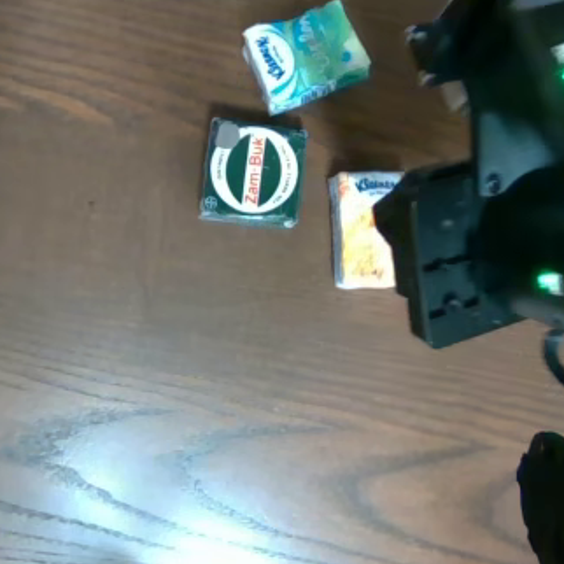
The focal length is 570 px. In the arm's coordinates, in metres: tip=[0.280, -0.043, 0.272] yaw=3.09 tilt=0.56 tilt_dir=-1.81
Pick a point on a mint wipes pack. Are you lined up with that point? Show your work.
Mint wipes pack: pixel (303, 53)
Going straight down, the gripper lands at: (190, 356)
Offset right in the picture ≈ 0.067 m
Offset up in the picture ≈ 0.191 m
Picture right, in the arm's axes = (cos(yaw), sin(yaw)) = (cos(3.09), sin(3.09)) = (-0.999, 0.052)
Picture up, in the arm's axes = (-sin(yaw), cos(yaw)) = (-0.052, -0.999)
Move = offset right * picture right + offset up * picture up = 0.067 * (-0.999, 0.052) + 0.191 * (-0.052, -0.999) = (-0.077, -0.187) m
Goal = tip + move = (0.280, -0.043) + (-0.077, -0.187) = (0.203, -0.230) m
Distance to move = sqrt((-0.077)^2 + (-0.187)^2) = 0.202 m
Lined up (within 0.02 m)? 0.202 >= 0.02, so no
